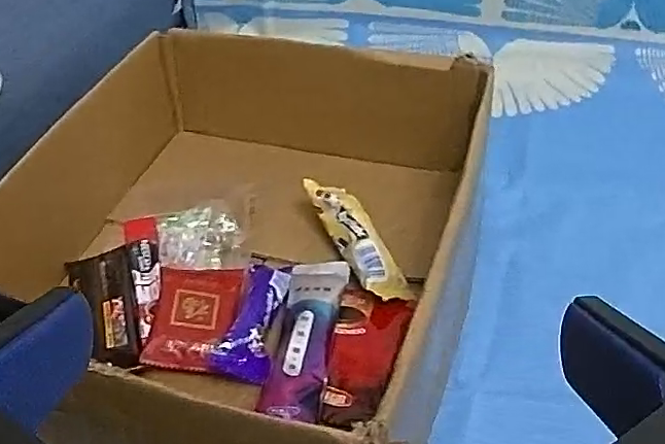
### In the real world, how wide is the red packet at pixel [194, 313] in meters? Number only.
0.05

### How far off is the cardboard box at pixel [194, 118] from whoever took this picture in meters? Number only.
0.67

